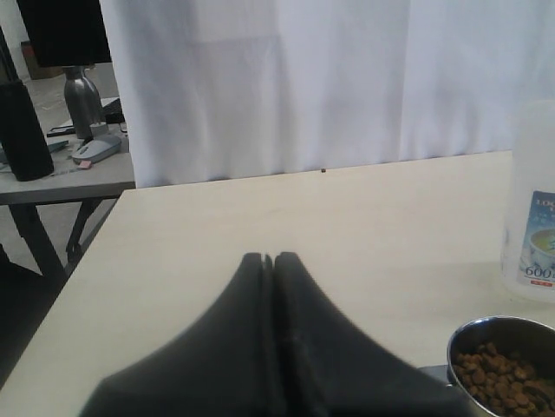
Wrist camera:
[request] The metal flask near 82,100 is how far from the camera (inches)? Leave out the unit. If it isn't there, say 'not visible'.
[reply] 38.6
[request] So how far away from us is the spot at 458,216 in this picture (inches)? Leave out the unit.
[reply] 20.9
